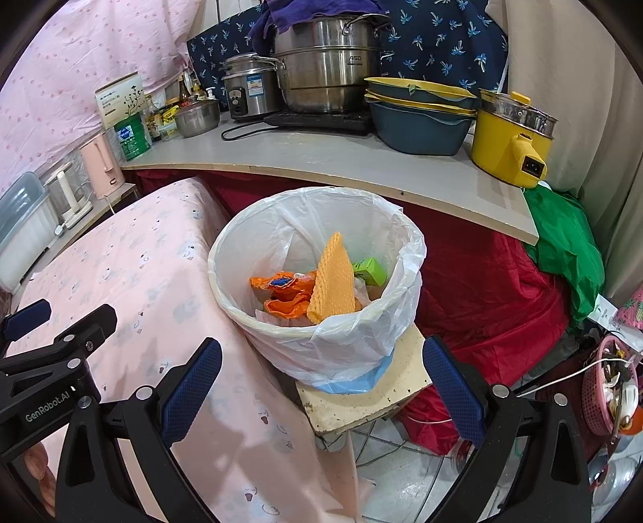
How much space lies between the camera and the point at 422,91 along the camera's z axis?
1.002 feet

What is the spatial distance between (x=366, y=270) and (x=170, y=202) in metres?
0.394

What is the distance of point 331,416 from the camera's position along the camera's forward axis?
14.45 inches

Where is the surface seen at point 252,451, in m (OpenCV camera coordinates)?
(-0.053, 0.135, 0.144)

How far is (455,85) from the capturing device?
19.18 inches

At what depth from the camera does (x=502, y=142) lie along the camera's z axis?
30.9 cm

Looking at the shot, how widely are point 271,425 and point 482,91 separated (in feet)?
1.930

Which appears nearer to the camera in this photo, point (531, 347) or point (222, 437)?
point (222, 437)

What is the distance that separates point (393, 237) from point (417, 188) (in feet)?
0.268

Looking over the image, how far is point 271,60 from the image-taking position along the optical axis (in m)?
0.461

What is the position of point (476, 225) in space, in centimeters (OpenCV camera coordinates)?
(27.5, -8.1, 38.4)

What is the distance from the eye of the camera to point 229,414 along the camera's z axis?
0.536 ft

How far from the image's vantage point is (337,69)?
16.64 inches

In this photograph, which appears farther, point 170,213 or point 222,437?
point 170,213

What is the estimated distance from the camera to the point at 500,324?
1.536 ft

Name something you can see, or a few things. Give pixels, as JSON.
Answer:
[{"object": "lined trash bin", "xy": [257, 318]}]

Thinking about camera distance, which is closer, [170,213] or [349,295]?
[349,295]

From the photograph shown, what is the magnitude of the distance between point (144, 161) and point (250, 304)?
727mm
